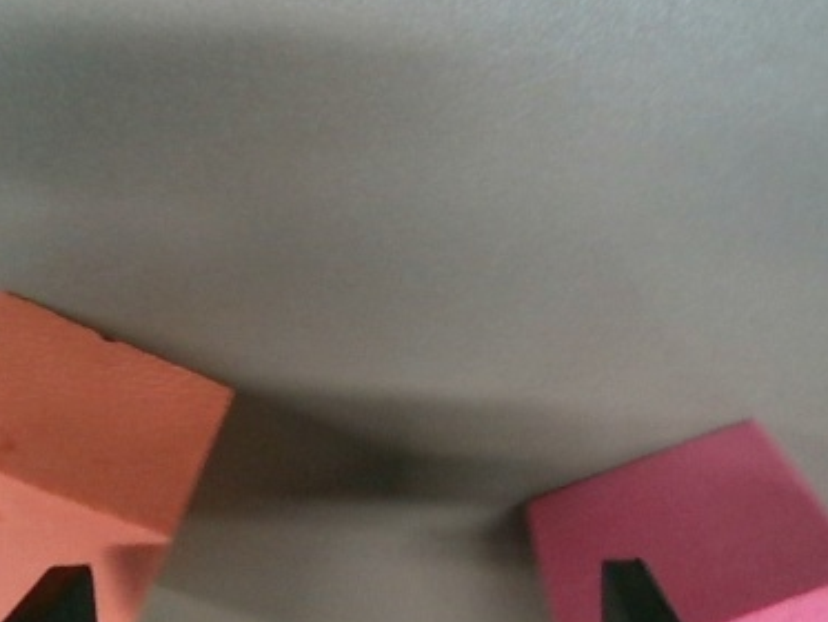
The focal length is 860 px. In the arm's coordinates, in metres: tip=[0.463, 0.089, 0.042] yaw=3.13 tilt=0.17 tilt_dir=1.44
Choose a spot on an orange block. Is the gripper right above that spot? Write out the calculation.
Orange block: at (29, 445)
Where the gripper would land: (363, 452)
Offset right in the image ≈ -0.058 m
Offset up in the image ≈ 0.027 m
Image right, in the arm's axes = (cos(yaw), sin(yaw)) = (cos(3.13), sin(3.13)) = (-1.000, 0.012)
Image up, in the arm's axes = (-sin(yaw), cos(yaw)) = (-0.012, -1.000)
Move = offset right × image right + offset up × image up = -0.058 × (-1.000, 0.012) + 0.027 × (-0.012, -1.000) = (0.058, -0.028) m
Goal = tip + move = (0.463, 0.089) + (0.058, -0.028) = (0.521, 0.061) m
Distance to move = √(0.058² + (-0.028)²) = 0.064 m
Lined up (within 0.02 m)? 0.064 ≥ 0.02, so no
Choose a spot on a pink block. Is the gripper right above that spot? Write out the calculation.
Pink block: at (769, 587)
Where the gripper would land: (363, 452)
Offset right in the image ≈ 0.078 m
Offset up in the image ≈ -0.002 m
Image right, in the arm's axes = (cos(yaw), sin(yaw)) = (cos(3.13), sin(3.13)) = (-1.000, 0.012)
Image up, in the arm's axes = (-sin(yaw), cos(yaw)) = (-0.012, -1.000)
Move = offset right × image right + offset up × image up = 0.078 × (-1.000, 0.012) + (-0.002) × (-0.012, -1.000) = (-0.078, 0.003) m
Goal = tip + move = (0.463, 0.089) + (-0.078, 0.003) = (0.385, 0.092) m
Distance to move = √((-0.078)² + 0.003²) = 0.078 m
Lined up (within 0.02 m)? 0.078 ≥ 0.02, so no
